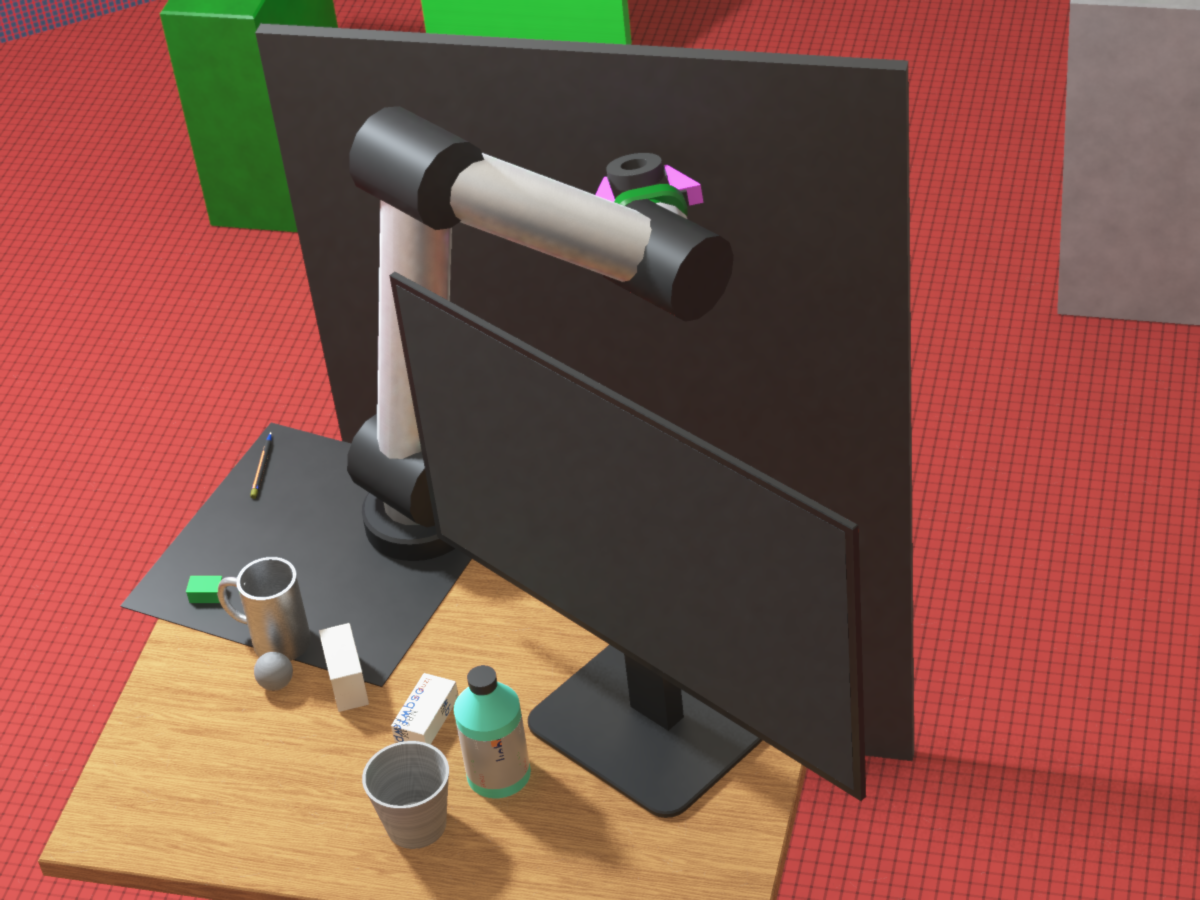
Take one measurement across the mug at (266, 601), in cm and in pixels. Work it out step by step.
Physical size ≈ 11.7 cm
Opposite edges: (246, 566), (298, 656)
Apparent size = √((298 − 246)² + (656 − 566)²) = 104 px
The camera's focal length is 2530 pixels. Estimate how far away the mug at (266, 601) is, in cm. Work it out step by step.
Depth = focal length × physical size ÷ apparent size = 2530 × 11.7 ÷ 104 = 284.6 cm
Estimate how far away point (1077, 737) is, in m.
3.665
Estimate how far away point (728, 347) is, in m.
3.206
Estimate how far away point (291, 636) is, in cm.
280.3
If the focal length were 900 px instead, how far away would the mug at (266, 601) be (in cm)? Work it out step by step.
Depth = focal length × physical size ÷ apparent size = 900 × 11.7 ÷ 104 = 101.2 cm
